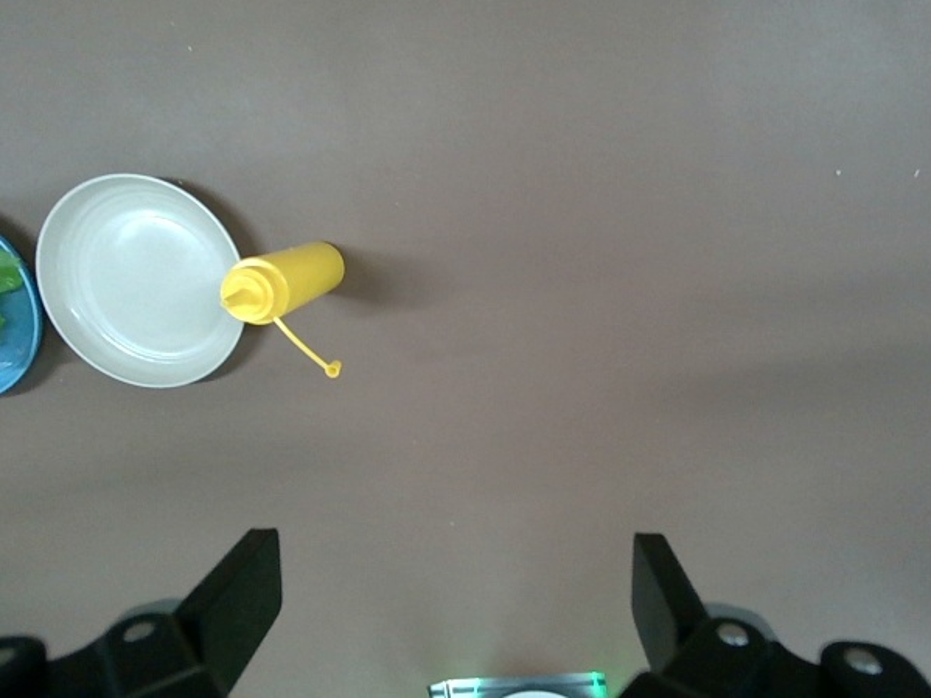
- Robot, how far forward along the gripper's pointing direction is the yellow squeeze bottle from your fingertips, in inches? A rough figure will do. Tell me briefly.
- 12 inches from the fingertips.
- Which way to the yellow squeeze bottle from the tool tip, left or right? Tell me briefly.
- Left, judging by the image.
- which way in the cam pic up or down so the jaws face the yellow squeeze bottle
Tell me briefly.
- Up in the wrist-cam view.
